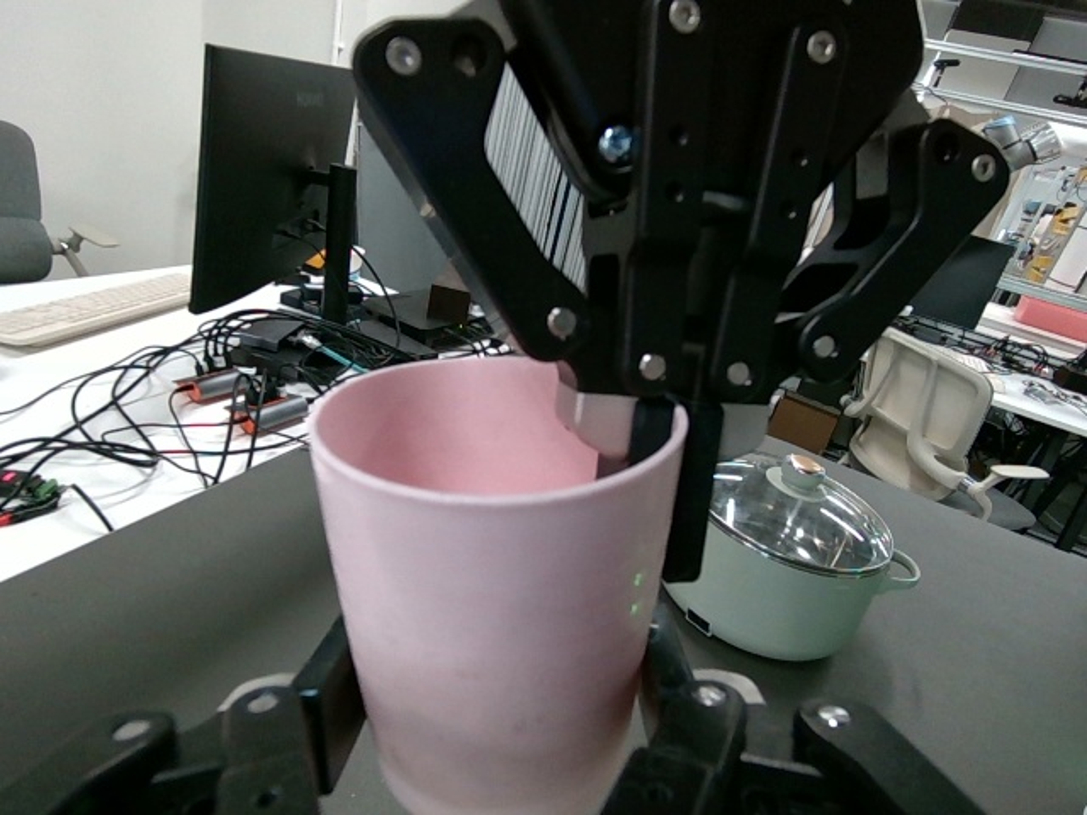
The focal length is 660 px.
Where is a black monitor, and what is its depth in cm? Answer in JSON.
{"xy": [277, 185], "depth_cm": 93.4}
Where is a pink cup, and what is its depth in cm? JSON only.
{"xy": [500, 569], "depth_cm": 9.7}
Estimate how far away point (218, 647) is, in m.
0.566
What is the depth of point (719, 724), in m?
0.106
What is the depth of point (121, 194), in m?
2.175
